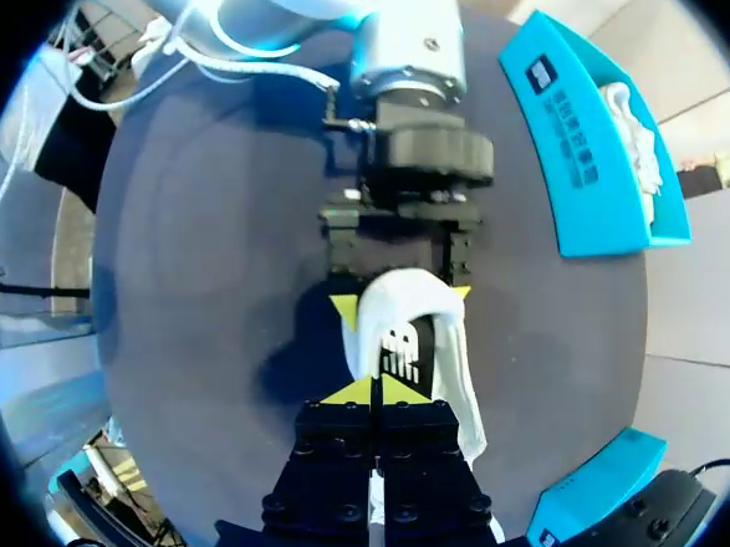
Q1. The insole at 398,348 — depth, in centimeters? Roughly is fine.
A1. 21 centimeters.

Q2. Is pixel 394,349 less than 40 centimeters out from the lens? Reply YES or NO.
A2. YES

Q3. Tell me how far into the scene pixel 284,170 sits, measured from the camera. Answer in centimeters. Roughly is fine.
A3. Pixel 284,170 sits about 25 centimeters away.

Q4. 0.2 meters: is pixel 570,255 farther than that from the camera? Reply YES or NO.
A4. YES

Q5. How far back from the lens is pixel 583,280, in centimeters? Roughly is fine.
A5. Roughly 28 centimeters from the viewpoint.

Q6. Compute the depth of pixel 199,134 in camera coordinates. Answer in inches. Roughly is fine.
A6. Somewhere near 10 inches.

